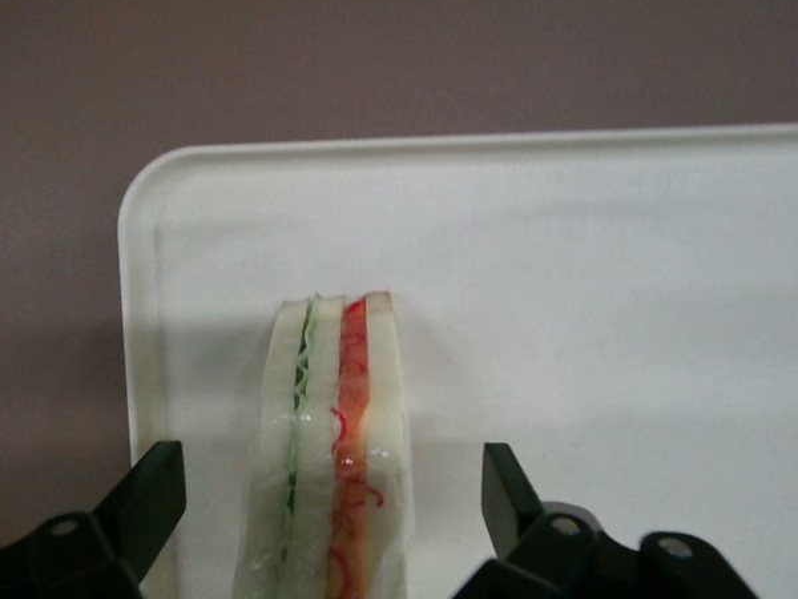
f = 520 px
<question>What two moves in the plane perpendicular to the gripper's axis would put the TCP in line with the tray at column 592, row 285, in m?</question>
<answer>right by 0.107, then up by 0.042</answer>
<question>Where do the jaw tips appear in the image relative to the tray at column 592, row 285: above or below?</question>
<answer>below</answer>
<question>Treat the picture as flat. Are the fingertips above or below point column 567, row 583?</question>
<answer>above</answer>
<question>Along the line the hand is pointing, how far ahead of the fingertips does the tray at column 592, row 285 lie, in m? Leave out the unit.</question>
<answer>0.068</answer>
